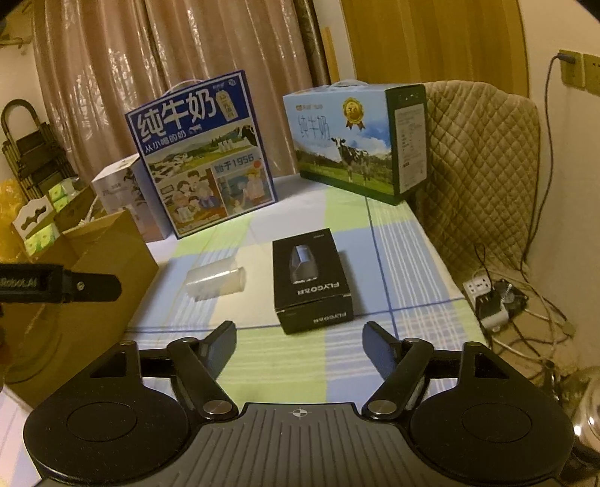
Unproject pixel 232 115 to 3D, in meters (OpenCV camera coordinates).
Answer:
(-0.121, -0.257, 0.446)

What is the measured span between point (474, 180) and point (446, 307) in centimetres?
47.8

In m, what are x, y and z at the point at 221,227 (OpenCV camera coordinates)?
(-0.154, -0.061, 0.539)

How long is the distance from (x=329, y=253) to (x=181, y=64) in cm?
148.6

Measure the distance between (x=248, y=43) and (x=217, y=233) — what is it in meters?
1.178

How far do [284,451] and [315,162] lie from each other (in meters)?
0.589

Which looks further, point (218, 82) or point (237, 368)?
point (218, 82)

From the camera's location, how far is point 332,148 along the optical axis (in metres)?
0.511

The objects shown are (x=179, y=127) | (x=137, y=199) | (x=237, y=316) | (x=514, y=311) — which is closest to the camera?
(x=237, y=316)

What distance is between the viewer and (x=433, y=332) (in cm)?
26.2

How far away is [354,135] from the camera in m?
0.449

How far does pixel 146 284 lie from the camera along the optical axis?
0.427m

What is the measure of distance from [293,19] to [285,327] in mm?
1387

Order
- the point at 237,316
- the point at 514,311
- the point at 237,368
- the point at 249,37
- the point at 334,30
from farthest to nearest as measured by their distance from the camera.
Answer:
the point at 249,37
the point at 334,30
the point at 514,311
the point at 237,316
the point at 237,368

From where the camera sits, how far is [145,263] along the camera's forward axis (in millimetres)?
433

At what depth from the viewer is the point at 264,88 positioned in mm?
1234

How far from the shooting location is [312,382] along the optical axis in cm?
25.2

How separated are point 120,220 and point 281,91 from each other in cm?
118.7

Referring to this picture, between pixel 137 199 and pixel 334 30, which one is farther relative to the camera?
pixel 334 30

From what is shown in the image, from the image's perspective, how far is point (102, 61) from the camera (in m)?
1.049

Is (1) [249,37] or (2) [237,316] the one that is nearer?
(2) [237,316]

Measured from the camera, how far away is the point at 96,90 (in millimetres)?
1143

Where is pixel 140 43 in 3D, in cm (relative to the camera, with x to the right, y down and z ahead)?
(-87.1, -117.6, 100.0)
